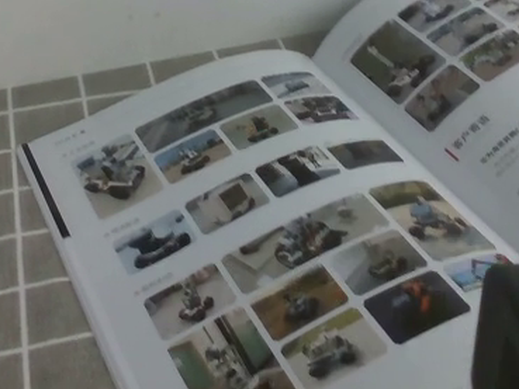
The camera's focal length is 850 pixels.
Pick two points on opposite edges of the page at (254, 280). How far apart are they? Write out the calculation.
Physical size ~ 21.0 cm
Opposite edges: (103, 347), (452, 193)
Size in the image = sqrt((452 - 103)**2 + (347 - 193)**2) = 381 px
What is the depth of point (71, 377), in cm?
39.7
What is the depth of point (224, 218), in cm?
46.0
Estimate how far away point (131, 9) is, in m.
0.576
